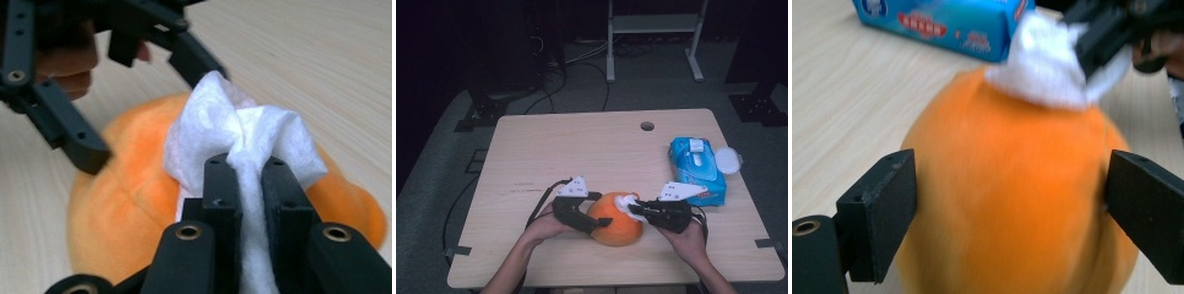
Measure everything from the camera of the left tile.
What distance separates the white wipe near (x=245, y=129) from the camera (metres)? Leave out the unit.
0.097

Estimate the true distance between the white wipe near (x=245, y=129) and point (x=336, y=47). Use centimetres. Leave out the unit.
34.1

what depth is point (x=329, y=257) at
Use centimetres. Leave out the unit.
5.9

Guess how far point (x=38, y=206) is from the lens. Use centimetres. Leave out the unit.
24.8

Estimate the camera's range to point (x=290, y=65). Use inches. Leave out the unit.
14.2

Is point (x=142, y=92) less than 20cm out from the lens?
no

